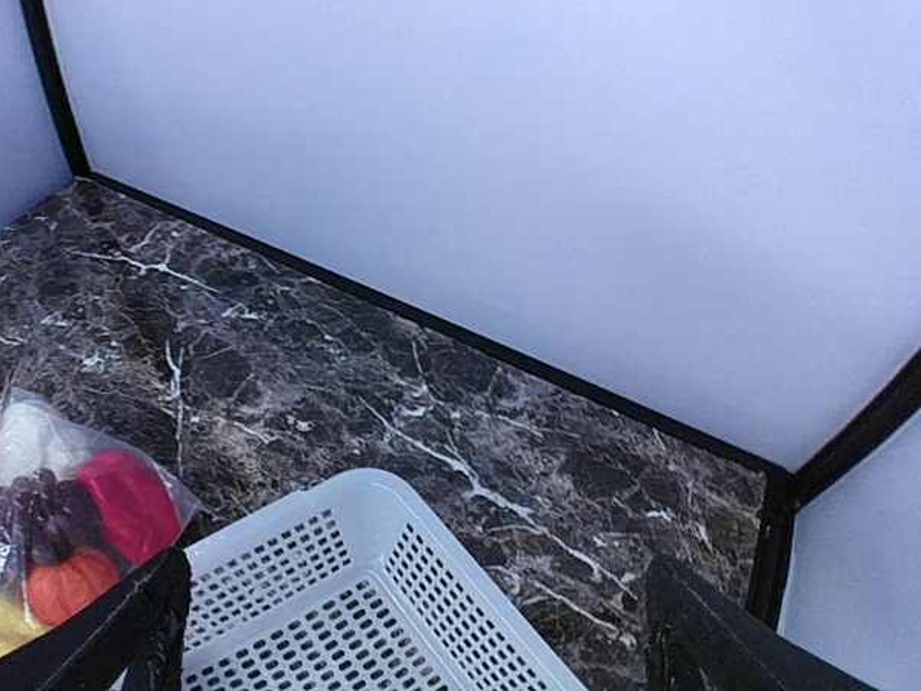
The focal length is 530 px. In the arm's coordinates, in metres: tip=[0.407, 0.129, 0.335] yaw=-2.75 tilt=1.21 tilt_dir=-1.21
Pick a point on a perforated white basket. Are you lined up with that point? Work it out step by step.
Perforated white basket: pixel (342, 587)
Where the gripper would land if lowered vertically: (390, 690)
Offset right in the picture ≈ -0.039 m
Offset up in the picture ≈ 0.081 m
Picture right, in the arm's axes = (cos(yaw), sin(yaw)) = (cos(-2.75), sin(-2.75)) = (-0.924, -0.382)
Picture up, in the arm's axes = (-sin(yaw), cos(yaw)) = (0.382, -0.924)
Move = offset right × picture right + offset up × picture up = -0.039 × (-0.924, -0.382) + 0.081 × (0.382, -0.924) = (0.067, -0.060) m
Target = tip + move = (0.407, 0.129) + (0.067, -0.060) = (0.474, 0.069) m
Length of the move = √(0.067² + (-0.060)²) = 0.090 m
Lined up (within 0.02 m)? 0.090 ≥ 0.02, so no
